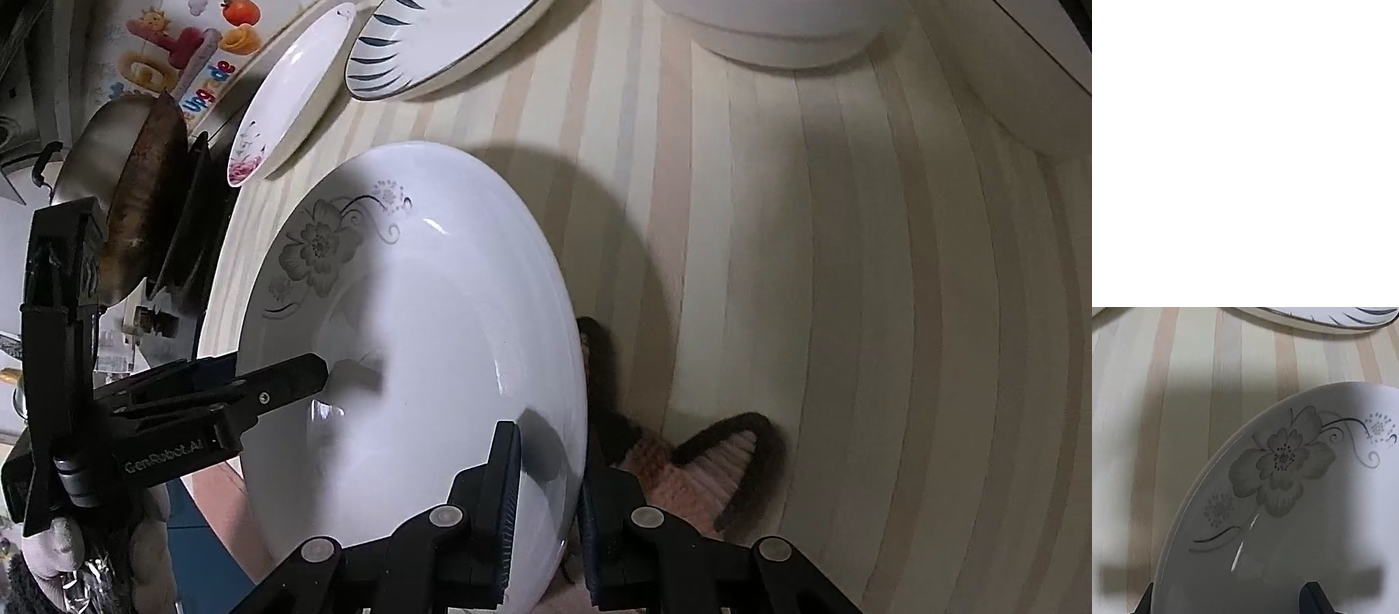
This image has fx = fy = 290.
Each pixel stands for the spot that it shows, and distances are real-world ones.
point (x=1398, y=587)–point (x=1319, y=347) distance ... 8 inches
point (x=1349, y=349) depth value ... 9 inches
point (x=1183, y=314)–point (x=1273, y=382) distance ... 4 inches
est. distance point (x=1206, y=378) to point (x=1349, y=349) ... 5 inches
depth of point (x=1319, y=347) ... 9 inches
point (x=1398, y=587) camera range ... 7 inches
